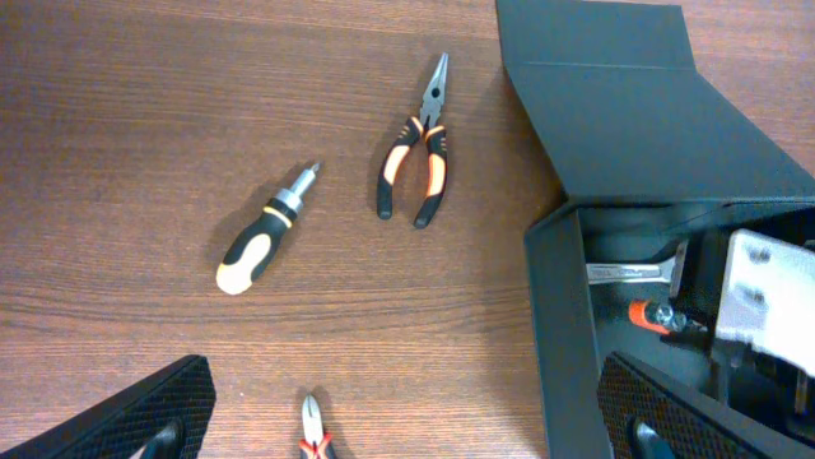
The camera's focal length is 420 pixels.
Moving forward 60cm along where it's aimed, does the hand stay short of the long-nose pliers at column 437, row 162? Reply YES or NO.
NO

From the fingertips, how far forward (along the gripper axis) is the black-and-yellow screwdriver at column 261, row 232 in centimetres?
19.4

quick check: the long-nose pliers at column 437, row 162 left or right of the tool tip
right

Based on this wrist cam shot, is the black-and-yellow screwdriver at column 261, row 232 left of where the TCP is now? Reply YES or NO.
YES

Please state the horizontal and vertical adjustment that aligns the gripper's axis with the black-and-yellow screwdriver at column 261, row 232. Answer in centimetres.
10.4 left and 6.0 down

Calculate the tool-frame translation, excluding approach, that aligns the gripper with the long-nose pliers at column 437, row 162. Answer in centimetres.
2.4 right and 2.7 down

